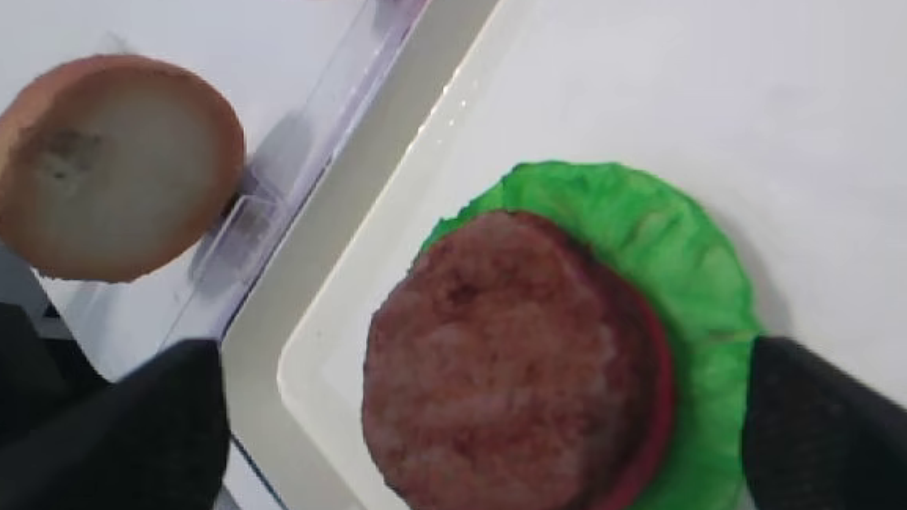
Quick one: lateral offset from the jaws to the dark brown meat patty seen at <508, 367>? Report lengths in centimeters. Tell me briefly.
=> Around 0.6cm right.
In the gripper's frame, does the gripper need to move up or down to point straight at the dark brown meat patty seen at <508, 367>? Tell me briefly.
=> The gripper should go down.
